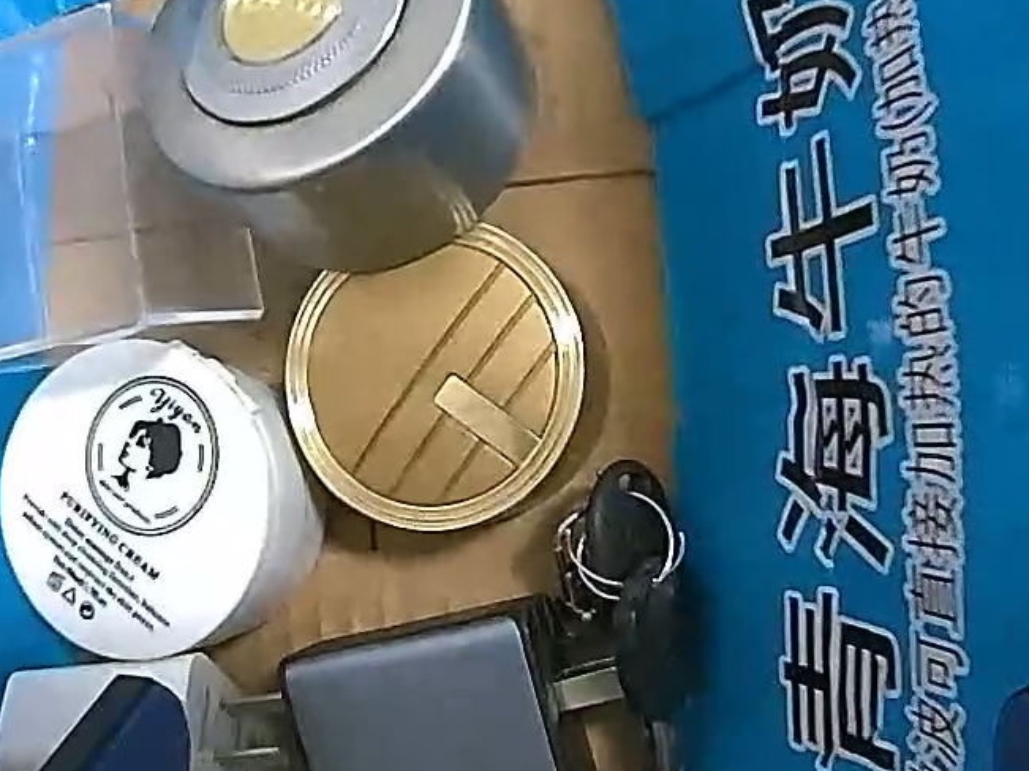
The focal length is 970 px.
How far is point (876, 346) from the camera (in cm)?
15.0
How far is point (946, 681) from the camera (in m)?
0.135
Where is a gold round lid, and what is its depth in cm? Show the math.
Position in the image: (433, 378)
Opposite edges: (294, 433), (582, 343)
Size in pixels = sqrt((582 - 294)^2 + (433 - 343)^2) = 302 px
Real size: about 6.7 cm
Distance from the camera = focal length * real size / size in pixels = 970 * 6.7 / 302 = 21.5 cm
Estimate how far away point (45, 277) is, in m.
0.174
